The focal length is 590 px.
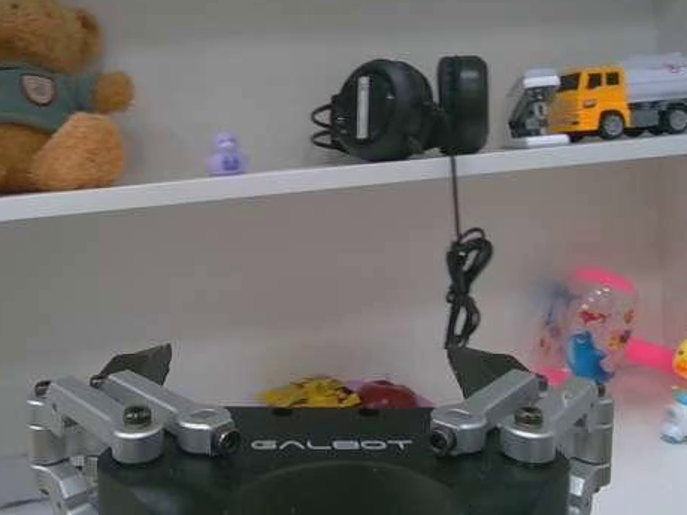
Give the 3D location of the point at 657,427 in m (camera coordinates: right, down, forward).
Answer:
(0.372, 0.202, 0.750)

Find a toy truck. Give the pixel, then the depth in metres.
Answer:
[619, 100], 0.706 metres

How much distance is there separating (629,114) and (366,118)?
1.165 ft

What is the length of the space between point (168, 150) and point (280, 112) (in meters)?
0.15

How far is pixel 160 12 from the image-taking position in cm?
66.2

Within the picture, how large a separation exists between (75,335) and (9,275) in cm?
10.5

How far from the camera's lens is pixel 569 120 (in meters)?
0.71

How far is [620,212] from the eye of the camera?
0.89 metres

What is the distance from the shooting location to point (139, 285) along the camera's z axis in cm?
70.5

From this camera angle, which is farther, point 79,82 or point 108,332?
point 108,332

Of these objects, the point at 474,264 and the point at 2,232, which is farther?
the point at 2,232

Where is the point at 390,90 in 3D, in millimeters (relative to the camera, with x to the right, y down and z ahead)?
(43, -156, 544)

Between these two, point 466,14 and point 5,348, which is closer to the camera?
point 5,348

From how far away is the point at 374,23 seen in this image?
0.74 meters

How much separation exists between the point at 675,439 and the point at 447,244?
0.34 m

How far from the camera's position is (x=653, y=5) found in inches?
33.68

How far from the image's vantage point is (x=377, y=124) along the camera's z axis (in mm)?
554

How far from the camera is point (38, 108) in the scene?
0.53m
